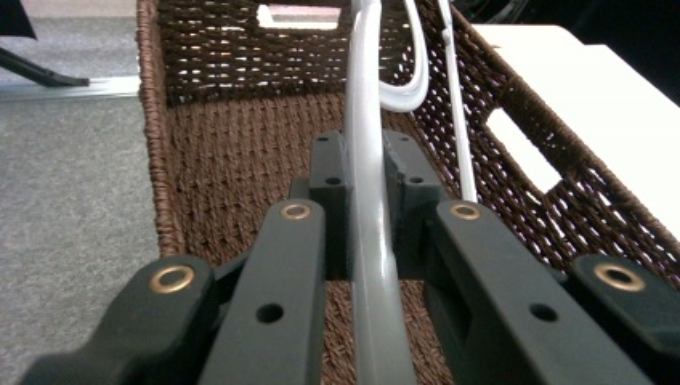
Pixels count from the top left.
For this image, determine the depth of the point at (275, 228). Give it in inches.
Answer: 2.9 inches
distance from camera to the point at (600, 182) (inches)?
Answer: 8.9 inches
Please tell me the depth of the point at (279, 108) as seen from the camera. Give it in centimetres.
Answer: 35.2 centimetres
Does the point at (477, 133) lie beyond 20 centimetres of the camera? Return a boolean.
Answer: true
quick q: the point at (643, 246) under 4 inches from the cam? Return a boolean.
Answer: false
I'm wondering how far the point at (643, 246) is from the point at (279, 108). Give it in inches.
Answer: 12.1 inches
